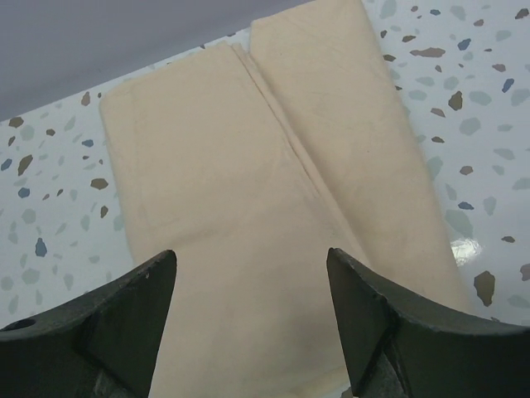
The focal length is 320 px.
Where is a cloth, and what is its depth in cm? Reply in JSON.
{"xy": [243, 176], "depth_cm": 25.3}
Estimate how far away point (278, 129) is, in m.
0.26
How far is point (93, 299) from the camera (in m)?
0.09
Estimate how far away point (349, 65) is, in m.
0.29
